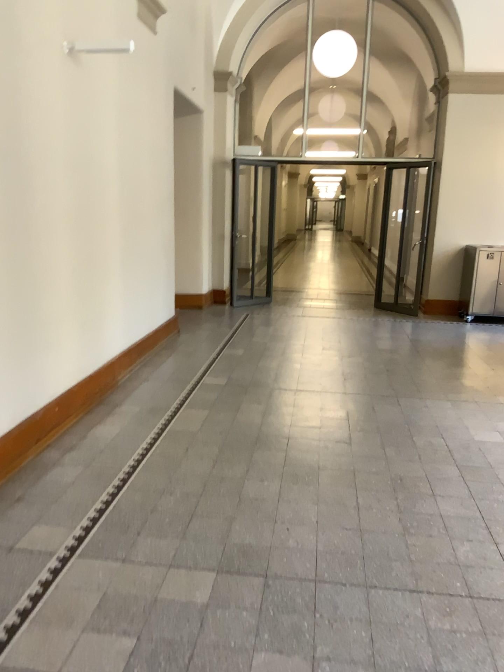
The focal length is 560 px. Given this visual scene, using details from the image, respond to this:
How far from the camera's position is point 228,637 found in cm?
193

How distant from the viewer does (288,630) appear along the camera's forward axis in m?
1.97

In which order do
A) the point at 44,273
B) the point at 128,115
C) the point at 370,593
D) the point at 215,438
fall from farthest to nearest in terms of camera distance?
the point at 128,115 → the point at 215,438 → the point at 44,273 → the point at 370,593

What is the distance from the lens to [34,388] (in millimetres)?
3305

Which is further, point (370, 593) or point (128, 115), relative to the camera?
point (128, 115)

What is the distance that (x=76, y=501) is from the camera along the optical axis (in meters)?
2.78

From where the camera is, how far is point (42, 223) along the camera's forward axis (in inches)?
129

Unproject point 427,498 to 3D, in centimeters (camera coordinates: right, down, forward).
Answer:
(92, 88, 289)

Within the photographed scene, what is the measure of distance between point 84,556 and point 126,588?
11.8 inches

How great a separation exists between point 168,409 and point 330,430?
46.5 inches

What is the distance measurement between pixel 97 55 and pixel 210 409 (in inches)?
105

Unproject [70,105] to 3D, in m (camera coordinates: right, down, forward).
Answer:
(-1.16, -1.44, 3.59)

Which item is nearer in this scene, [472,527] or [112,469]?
[472,527]

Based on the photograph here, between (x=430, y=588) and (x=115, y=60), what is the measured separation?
4.15 meters

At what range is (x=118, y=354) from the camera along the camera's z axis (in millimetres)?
4711

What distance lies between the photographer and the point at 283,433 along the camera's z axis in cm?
369

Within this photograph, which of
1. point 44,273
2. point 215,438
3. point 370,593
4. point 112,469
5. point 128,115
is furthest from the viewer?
point 128,115

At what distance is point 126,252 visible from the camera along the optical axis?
4.77 m

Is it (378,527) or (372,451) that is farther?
(372,451)

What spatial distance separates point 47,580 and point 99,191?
2.82 metres

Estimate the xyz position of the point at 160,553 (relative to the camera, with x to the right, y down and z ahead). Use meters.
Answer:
(-0.39, 0.97, 2.40)

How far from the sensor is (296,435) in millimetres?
3658

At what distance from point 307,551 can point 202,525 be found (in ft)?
1.68
